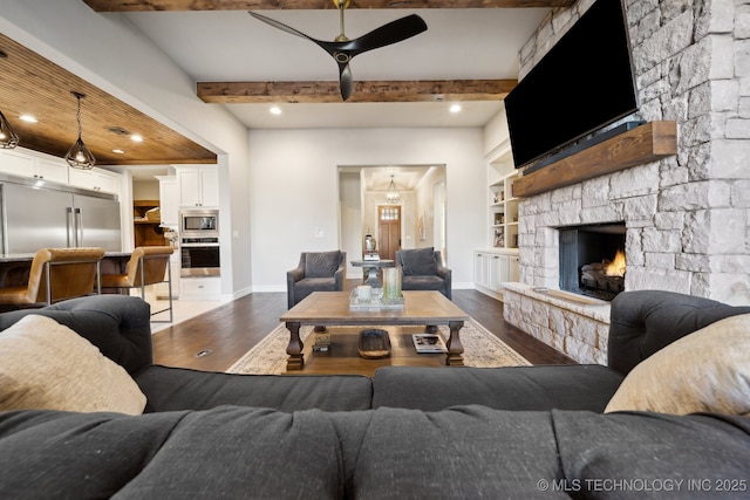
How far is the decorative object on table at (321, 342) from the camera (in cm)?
223.8
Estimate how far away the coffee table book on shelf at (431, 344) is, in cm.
225.8
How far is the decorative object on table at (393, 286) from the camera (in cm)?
238.7
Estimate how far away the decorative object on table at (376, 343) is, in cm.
213.7
